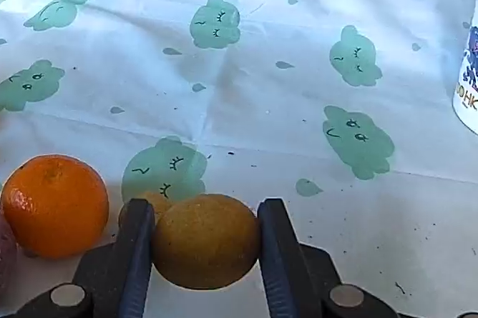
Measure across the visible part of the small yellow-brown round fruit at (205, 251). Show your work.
Actual span ≈ 2.5 cm
Opposite edges: (205, 194), (205, 289)
Span in the image = 289 − 194 = 95 px
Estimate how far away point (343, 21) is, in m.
0.357
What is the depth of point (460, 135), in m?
0.267
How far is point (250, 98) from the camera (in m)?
0.285
